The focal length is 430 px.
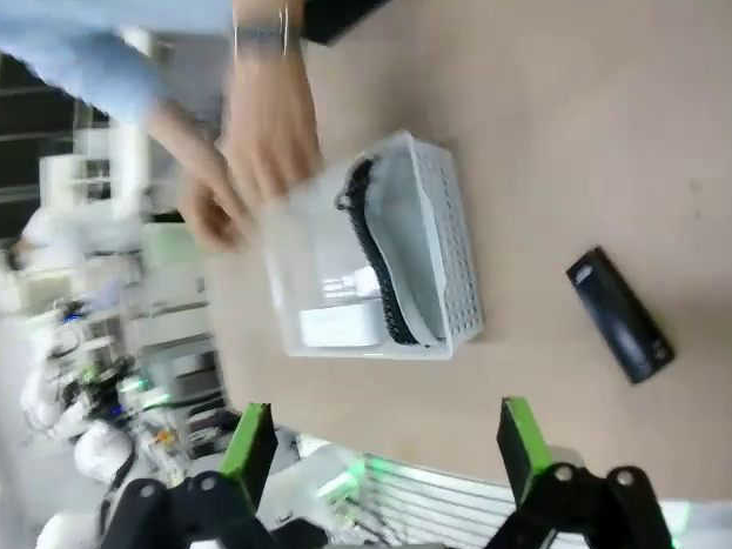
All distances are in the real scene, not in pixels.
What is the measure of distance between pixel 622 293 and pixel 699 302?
2.65 inches

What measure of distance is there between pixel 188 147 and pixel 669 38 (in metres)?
0.477

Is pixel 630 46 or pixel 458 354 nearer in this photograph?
pixel 630 46

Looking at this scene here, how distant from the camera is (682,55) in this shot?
0.228m

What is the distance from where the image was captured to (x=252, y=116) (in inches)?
12.88

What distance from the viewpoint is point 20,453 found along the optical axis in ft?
9.253

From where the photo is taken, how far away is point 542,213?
14.57 inches

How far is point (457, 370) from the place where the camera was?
1.609 feet

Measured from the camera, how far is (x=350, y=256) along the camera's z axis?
1.766ft

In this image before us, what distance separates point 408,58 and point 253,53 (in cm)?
23.5

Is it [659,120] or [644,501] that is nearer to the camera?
[644,501]

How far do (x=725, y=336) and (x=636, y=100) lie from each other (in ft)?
0.642

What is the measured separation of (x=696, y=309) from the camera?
0.262 metres

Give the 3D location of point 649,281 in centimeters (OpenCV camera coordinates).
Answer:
(22.7, 0.4, 29.3)

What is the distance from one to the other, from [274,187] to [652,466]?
41.9 cm

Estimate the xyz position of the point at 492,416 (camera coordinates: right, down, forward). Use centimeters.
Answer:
(14.4, 16.0, 45.3)

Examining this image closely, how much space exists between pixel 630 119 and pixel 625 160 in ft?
0.112

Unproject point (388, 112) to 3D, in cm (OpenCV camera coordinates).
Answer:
(2.9, -20.8, 52.3)

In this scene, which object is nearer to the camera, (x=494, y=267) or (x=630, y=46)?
(x=630, y=46)

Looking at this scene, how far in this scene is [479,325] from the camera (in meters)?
0.423

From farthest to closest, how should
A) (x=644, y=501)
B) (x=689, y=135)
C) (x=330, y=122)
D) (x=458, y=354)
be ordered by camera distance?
(x=330, y=122) > (x=458, y=354) > (x=689, y=135) > (x=644, y=501)

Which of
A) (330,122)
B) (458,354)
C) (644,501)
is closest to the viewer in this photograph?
(644,501)

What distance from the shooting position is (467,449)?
493 millimetres
